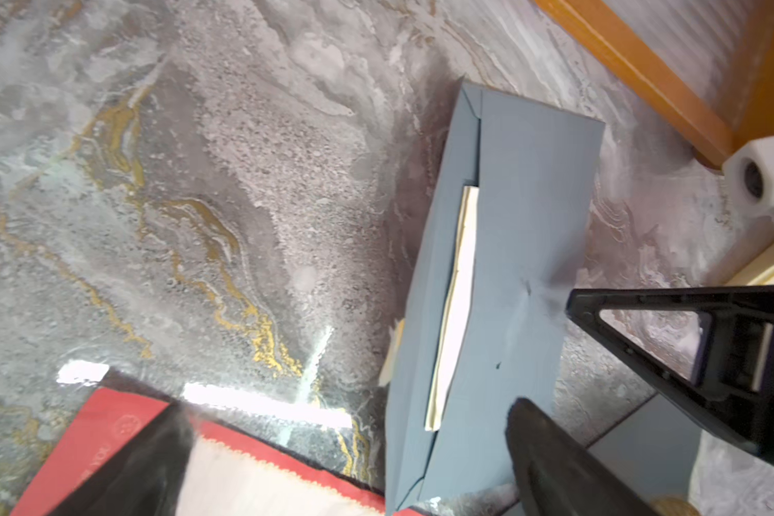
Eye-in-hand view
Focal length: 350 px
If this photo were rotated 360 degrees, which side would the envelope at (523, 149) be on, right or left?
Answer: right
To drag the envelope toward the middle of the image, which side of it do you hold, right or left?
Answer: left
